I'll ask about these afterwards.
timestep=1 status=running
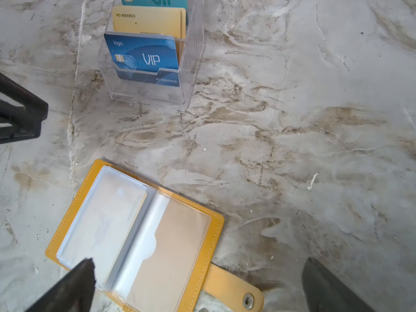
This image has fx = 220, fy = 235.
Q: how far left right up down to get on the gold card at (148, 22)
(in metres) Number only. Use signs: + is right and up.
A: (-0.053, 0.094)
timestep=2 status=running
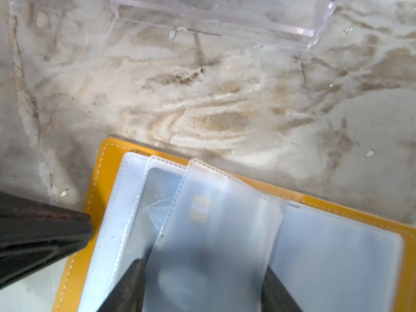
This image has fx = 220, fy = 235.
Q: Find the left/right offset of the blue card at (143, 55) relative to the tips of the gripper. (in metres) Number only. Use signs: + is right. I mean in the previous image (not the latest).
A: -0.061
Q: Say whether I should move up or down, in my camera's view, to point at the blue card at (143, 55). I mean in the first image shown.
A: up
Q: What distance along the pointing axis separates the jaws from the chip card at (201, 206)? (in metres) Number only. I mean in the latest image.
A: 0.012
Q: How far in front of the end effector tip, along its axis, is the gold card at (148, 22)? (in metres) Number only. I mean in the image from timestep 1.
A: 0.215
